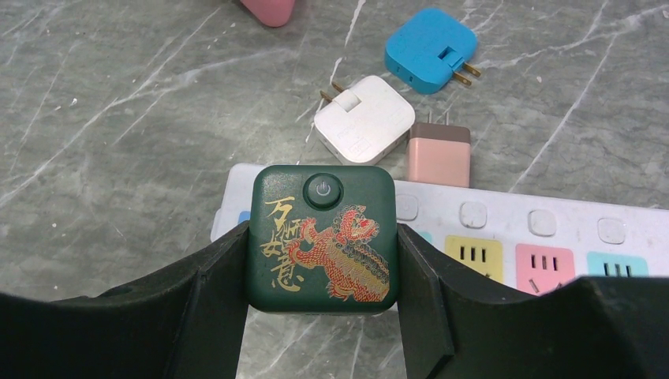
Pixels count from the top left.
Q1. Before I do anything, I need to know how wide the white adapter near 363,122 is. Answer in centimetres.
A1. That'd be about 7 cm.

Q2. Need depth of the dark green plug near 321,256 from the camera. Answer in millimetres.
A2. Depth: 123 mm.

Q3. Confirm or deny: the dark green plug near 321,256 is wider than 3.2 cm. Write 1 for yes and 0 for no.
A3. 1

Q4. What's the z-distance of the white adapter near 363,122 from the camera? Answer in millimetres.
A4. It's 247 mm away.

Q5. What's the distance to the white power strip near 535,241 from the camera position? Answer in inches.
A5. The camera is 8 in from the white power strip near 535,241.

